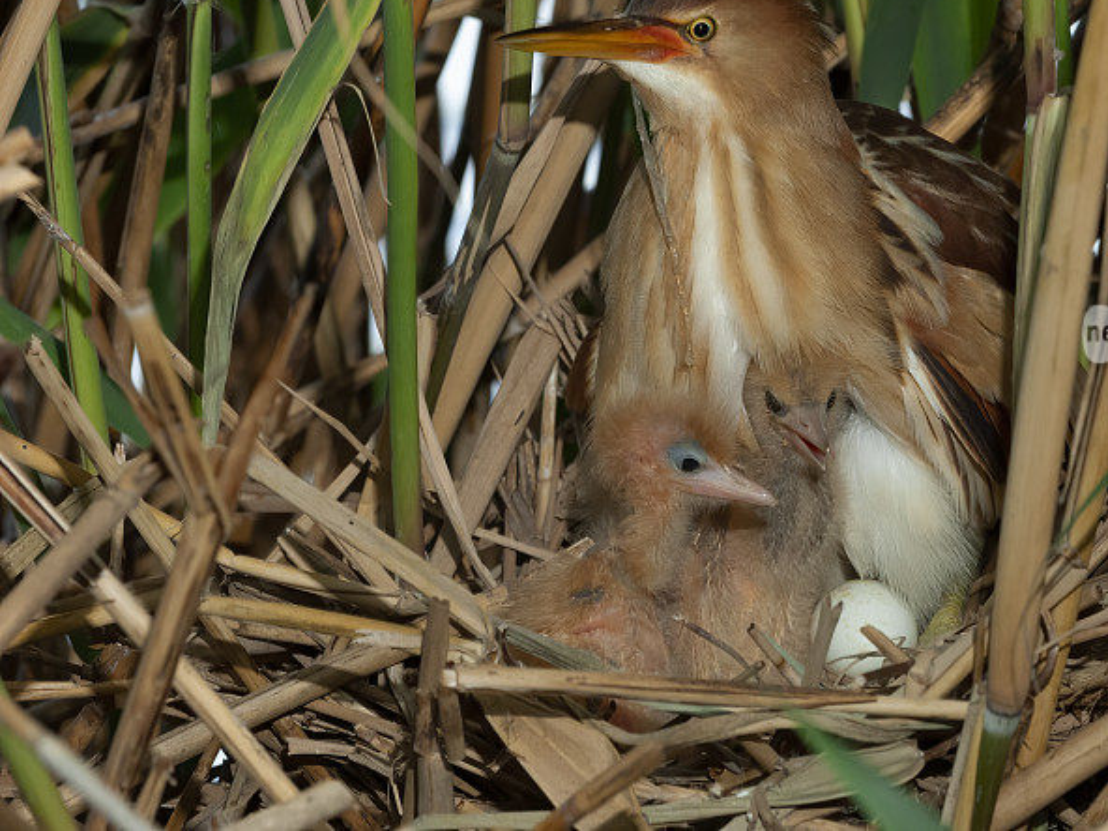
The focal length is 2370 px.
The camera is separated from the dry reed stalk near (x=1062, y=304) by 54.4 centimeters.
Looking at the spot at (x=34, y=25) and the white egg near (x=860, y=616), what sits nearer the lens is the spot at (x=34, y=25).
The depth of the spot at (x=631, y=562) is 71.8 centimeters.
